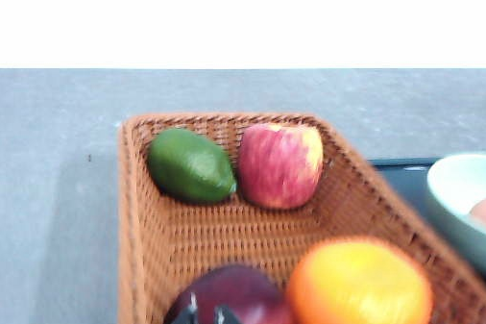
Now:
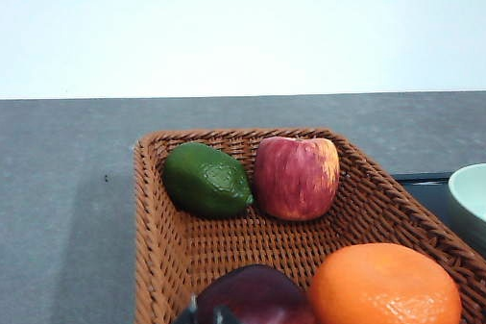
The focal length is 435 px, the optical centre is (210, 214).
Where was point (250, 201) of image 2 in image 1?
[233, 189]
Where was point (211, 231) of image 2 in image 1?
[195, 218]
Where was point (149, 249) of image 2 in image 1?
[132, 245]
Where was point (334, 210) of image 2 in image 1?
[316, 198]
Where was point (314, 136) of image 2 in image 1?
[299, 121]
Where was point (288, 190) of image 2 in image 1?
[271, 181]
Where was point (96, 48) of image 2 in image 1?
[78, 16]
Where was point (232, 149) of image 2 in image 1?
[218, 133]
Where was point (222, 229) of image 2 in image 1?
[205, 216]
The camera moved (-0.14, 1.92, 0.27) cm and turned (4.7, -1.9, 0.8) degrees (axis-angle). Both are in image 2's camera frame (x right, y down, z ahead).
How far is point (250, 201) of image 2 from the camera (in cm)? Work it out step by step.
Match in image 1: (233, 189)
Lens distortion: small
Without the rotation = (233, 189) rotated by (-4.7, 1.9, -0.8) degrees = (247, 224)
Parallax in y = 224 - 201 = 23 px
Pixels from centre = 224 - 214 = 10 px
Depth = (focal length · move down - pixels from centre · move ahead) / parallax = (435 · 1.92 - 10 · 0.27) / 23 = (835.2 - 2.7) / 23 = 832.5 / 23 = 36.2 cm
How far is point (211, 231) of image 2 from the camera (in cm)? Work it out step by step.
Match in image 1: (195, 218)
Lens distortion: small
Without the rotation = (195, 218) rotated by (-4.7, 1.9, -0.8) degrees = (210, 254)
Parallax in y = 254 - 231 = 23 px
Pixels from centre = 254 - 214 = 40 px
Depth = (focal length · move down - pixels from centre · move ahead) / parallax = (435 · 1.92 - 40 · 0.27) / 23 = (835.2 - 10.8) / 23 = 824.4 / 23 = 35.8 cm
